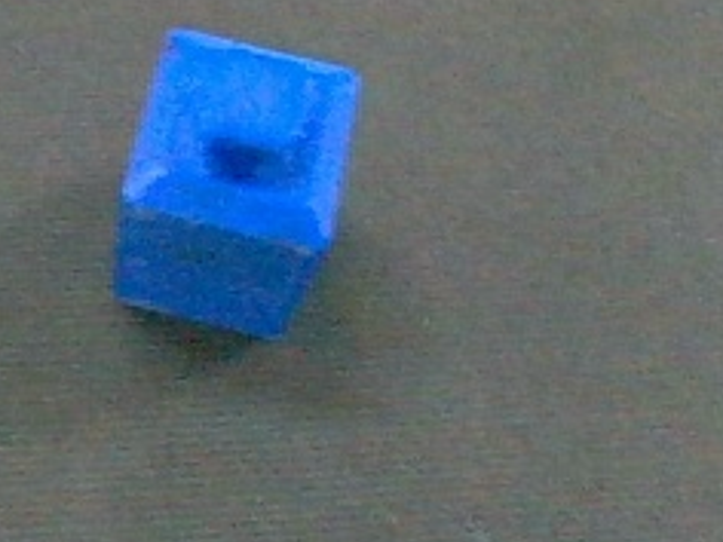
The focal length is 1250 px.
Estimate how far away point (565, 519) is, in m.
0.31
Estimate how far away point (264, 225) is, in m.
0.27
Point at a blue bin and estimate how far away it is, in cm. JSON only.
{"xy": [237, 166], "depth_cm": 27.2}
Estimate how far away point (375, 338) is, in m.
0.33
